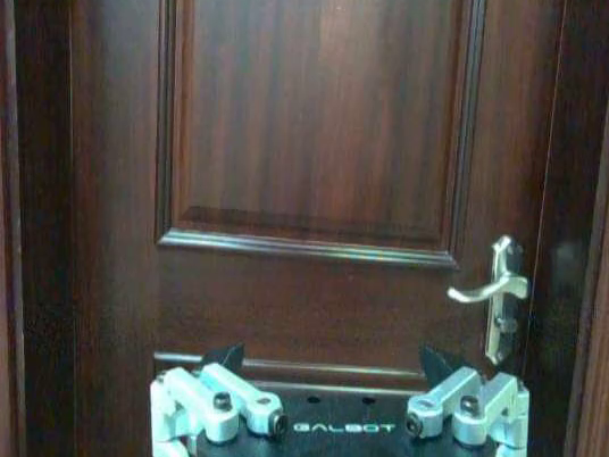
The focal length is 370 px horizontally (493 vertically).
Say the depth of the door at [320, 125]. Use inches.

20.1 inches

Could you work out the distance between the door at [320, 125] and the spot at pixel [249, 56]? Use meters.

0.120 meters

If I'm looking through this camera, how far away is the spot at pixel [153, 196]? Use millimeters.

513 millimeters

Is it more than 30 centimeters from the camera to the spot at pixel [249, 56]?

yes

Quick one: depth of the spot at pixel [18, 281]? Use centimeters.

42.7 centimeters

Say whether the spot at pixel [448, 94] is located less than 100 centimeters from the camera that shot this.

yes

